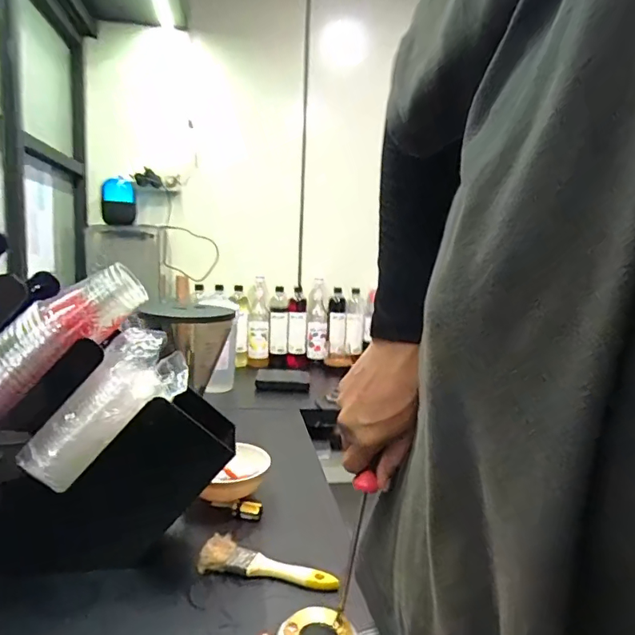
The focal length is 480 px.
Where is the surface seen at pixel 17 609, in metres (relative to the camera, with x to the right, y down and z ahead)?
(-0.316, 0.308, 0.504)

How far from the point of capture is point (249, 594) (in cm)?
55.1

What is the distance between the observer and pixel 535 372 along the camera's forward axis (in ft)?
0.64

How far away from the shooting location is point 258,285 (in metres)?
1.75

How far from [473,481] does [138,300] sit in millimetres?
481

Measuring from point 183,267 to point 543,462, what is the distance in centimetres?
141.6

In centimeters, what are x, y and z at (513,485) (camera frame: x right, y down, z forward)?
(8.8, 7.6, 21.4)

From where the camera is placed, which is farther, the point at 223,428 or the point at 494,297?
the point at 223,428

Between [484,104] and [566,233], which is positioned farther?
[484,104]

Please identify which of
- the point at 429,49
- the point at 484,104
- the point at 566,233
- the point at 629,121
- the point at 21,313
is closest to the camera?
the point at 629,121

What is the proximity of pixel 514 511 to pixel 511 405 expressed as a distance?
0.05m

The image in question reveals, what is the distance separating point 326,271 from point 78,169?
0.95 m

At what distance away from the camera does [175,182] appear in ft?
5.04

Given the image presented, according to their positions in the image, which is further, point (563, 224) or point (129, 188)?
point (129, 188)

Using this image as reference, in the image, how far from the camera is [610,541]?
0.589 feet

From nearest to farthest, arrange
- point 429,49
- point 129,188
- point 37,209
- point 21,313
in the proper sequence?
point 429,49 → point 21,313 → point 37,209 → point 129,188

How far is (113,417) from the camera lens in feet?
1.81

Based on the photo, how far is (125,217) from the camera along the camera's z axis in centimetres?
143.6

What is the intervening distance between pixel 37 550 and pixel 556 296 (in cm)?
87.6

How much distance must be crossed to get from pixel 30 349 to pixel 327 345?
1196 millimetres

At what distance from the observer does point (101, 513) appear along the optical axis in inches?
32.51

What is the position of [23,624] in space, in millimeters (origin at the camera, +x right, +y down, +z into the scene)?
(-299, 312, 485)

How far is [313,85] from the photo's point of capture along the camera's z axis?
1932 millimetres
